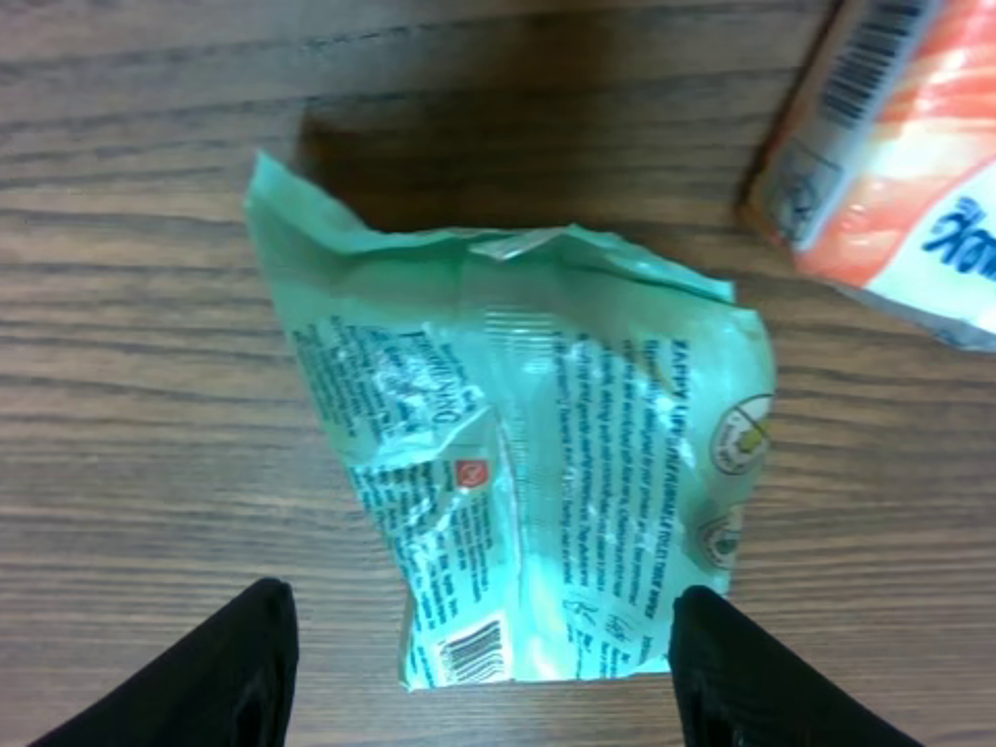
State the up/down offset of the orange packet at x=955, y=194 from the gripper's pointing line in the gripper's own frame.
57 mm up.
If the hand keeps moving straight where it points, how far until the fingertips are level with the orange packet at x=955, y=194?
13 mm.
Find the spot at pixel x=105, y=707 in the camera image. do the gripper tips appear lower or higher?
Higher.
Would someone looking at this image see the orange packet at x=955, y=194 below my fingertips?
No.
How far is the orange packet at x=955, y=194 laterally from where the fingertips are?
58 mm right.
